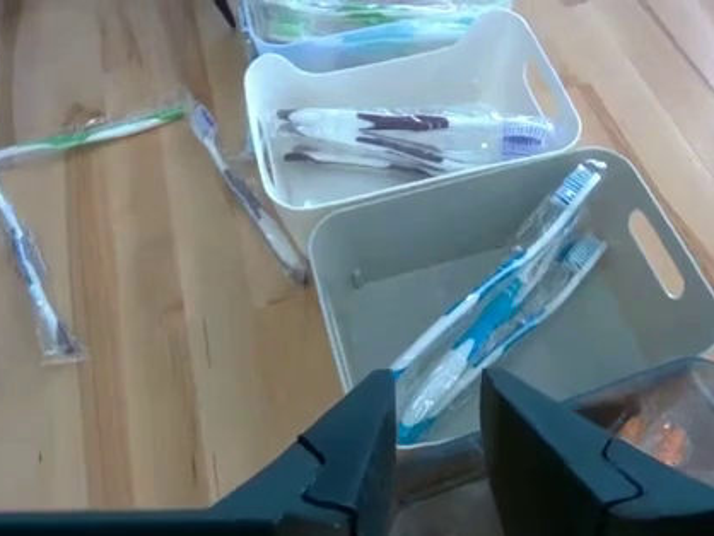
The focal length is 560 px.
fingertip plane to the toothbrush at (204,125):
375 mm
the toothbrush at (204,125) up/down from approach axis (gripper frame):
32 mm up
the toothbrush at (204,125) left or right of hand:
Left
